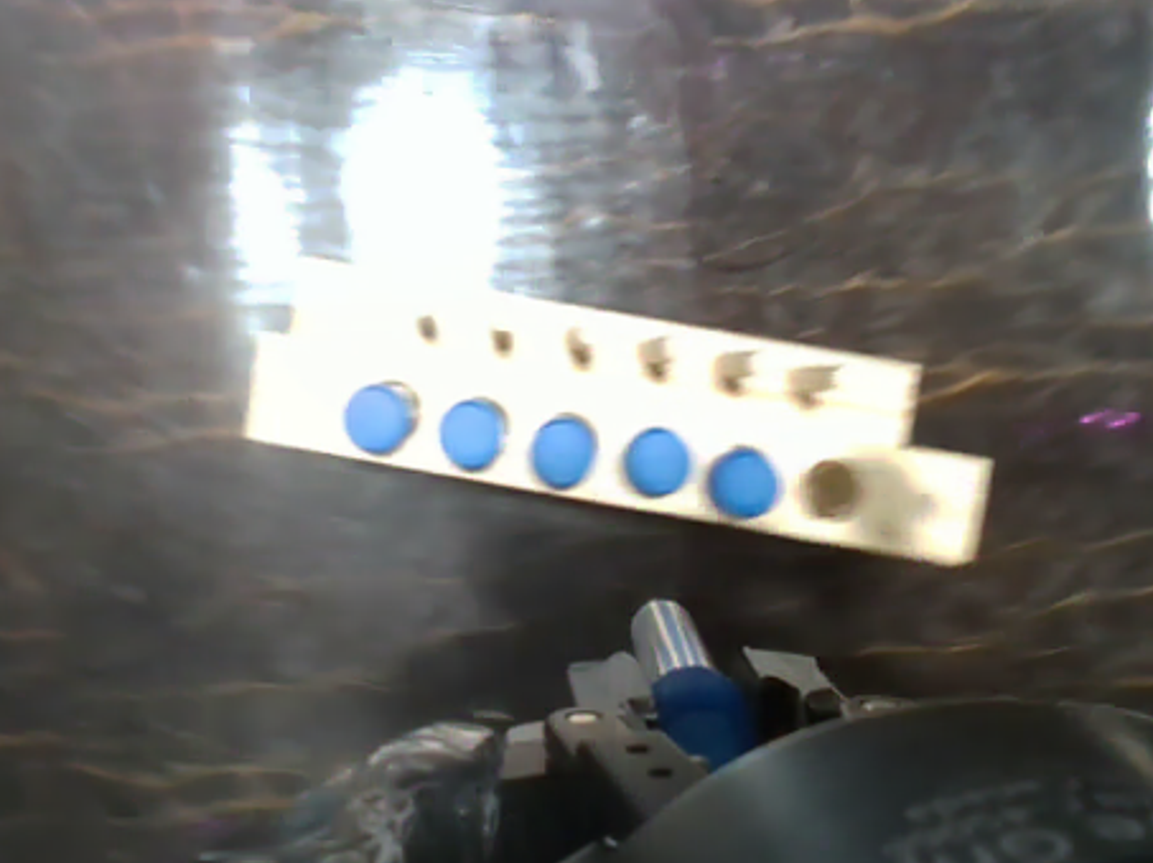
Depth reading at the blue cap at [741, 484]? Around 13.8 in.
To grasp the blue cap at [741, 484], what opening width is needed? Around 0.8 in.
